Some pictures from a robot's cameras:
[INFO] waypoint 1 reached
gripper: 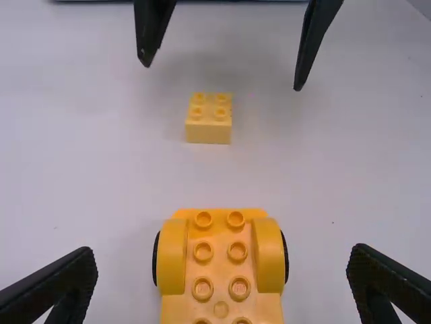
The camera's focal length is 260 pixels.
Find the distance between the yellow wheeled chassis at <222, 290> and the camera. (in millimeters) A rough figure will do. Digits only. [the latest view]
114
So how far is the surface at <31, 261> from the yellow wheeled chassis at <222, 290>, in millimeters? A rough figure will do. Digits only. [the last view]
107
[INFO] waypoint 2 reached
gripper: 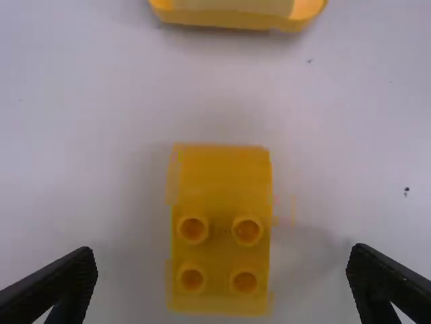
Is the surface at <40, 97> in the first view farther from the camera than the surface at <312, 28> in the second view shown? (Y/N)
Y.
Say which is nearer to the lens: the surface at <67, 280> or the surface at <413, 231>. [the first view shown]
surface at <67, 280>
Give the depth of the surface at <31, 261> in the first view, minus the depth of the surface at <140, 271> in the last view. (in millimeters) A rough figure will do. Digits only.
36
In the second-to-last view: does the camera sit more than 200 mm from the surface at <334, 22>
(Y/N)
Y.
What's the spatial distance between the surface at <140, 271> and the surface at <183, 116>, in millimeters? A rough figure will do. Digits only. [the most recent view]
64
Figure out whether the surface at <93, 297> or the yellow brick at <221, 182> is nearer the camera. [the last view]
yellow brick at <221, 182>
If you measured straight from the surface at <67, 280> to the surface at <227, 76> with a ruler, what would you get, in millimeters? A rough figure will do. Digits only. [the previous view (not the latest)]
212
